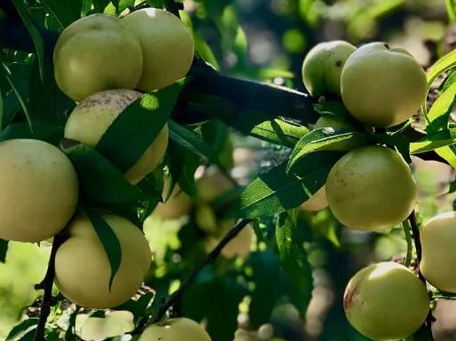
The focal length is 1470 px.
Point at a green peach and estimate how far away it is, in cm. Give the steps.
Position in the image: (371, 189)
Endpoints: (326, 190), (415, 187)
Span in pixels = sqrt((415 - 326)^2 + (190 - 187)^2) = 89 px
True span: about 6.2 cm
Depth = focal length * true span / span in pixels = 1470 * 6.2 / 89 = 102.4 cm
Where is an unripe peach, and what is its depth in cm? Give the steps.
Position in the image: (103, 118)
Endpoints: (79, 103), (160, 161)
Span in pixels = sqrt((160 - 79)^2 + (161 - 103)^2) = 100 px
True span: about 6.4 cm
Depth = focal length * true span / span in pixels = 1470 * 6.4 / 100 = 94.1 cm
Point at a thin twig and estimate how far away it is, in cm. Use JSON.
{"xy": [178, 295], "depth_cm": 120.2}
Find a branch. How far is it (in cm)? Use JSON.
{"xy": [43, 311], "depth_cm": 96.1}
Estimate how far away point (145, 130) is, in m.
0.925
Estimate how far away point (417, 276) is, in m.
1.075
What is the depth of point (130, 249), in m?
0.950
